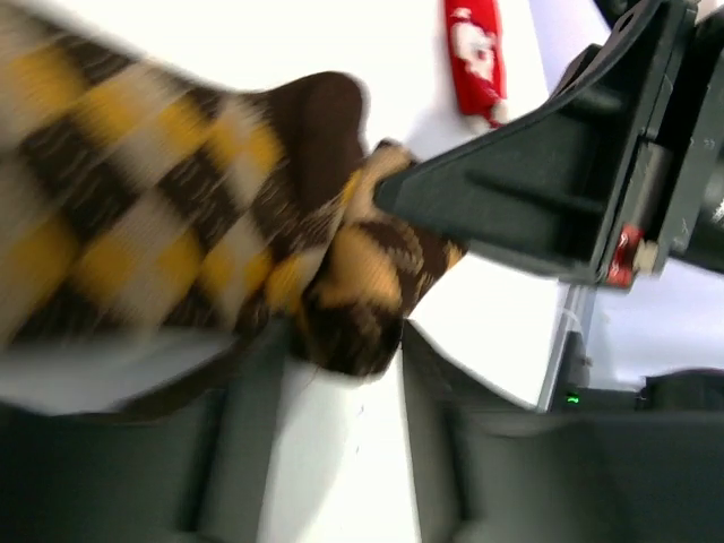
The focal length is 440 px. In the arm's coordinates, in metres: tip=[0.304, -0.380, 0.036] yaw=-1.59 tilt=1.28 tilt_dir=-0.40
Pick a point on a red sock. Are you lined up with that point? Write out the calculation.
Red sock: at (471, 19)
Spot straight below the gripper: (342, 326)
Offset right in the picture ≈ 0.129 m
Offset up in the picture ≈ 0.220 m
Picture right, in the arm's axes = (cos(yaw), sin(yaw)) = (cos(-1.59), sin(-1.59)) = (-0.019, -1.000)
Picture up, in the arm's axes = (-sin(yaw), cos(yaw)) = (1.000, -0.019)
Move = offset right × picture right + offset up × picture up = 0.129 × (-0.019, -1.000) + 0.220 × (1.000, -0.019) = (0.218, -0.133) m
Goal = tip + move = (0.304, -0.380) + (0.218, -0.133) = (0.522, -0.513) m
Length of the move = √(0.218² + (-0.133)²) = 0.255 m
Lined up (within 0.02 m)? 0.255 ≥ 0.02, so no
